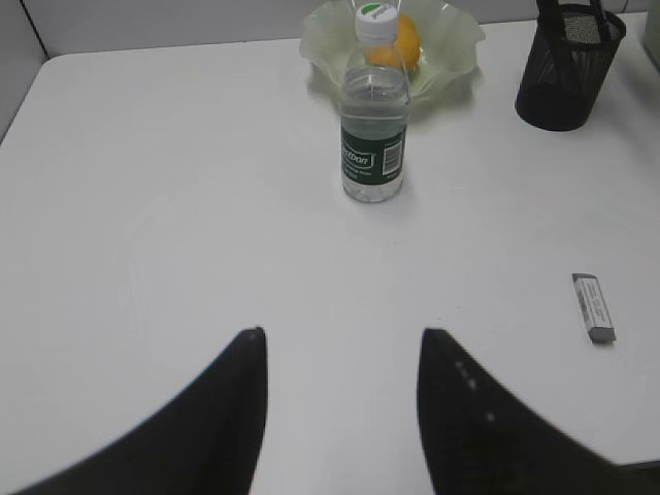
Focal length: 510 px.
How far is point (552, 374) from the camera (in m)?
0.365
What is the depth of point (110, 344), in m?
0.388
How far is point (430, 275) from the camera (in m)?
0.423
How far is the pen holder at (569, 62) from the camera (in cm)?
49.0
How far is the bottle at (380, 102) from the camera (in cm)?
41.2
